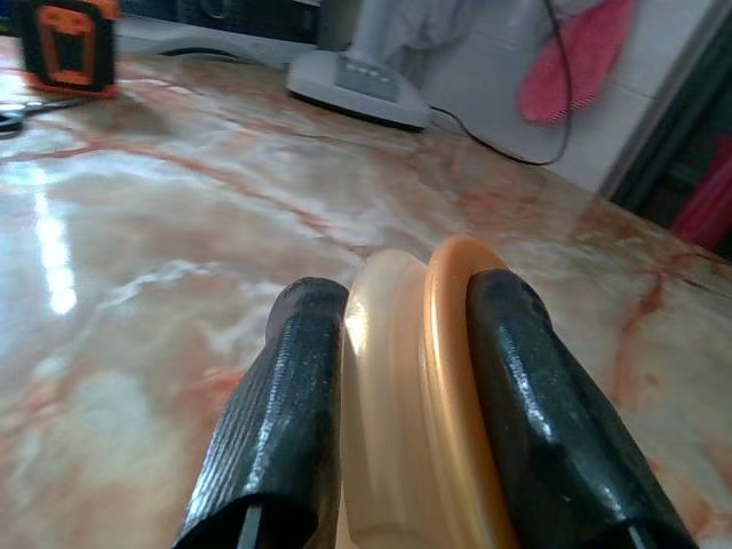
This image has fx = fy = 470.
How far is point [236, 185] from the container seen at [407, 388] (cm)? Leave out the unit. 35.4
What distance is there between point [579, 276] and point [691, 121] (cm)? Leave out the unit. 56.3
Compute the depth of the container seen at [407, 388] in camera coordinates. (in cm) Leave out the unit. 7.3
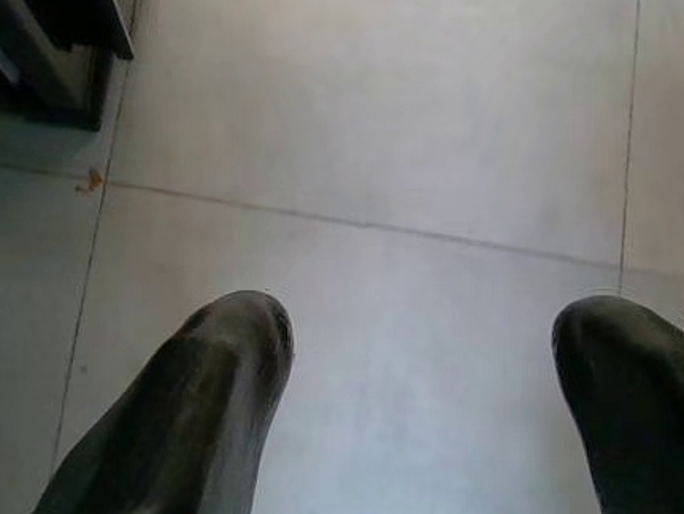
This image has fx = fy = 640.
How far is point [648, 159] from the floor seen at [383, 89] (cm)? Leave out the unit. 34.8
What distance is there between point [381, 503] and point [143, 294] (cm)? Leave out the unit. 33.4
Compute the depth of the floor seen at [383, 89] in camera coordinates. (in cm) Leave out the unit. 72.0
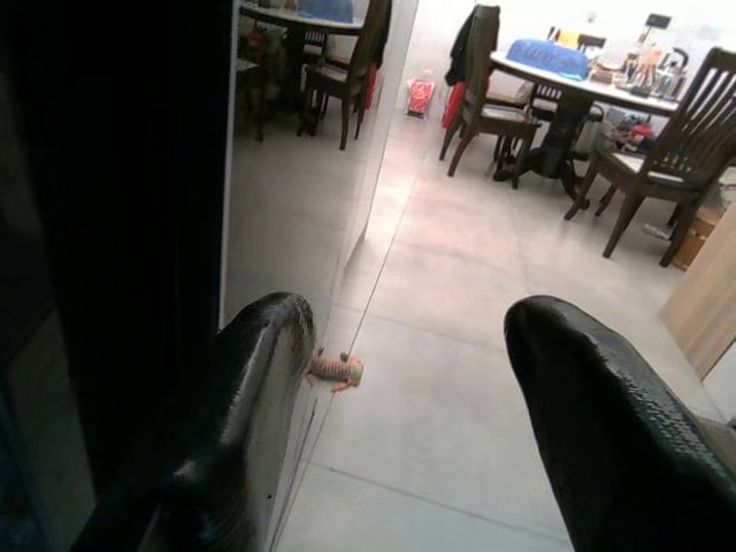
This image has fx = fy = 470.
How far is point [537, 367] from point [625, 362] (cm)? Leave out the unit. 2.0
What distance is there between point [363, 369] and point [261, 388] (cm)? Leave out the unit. 112.5
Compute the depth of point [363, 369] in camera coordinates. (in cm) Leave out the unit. 116.9
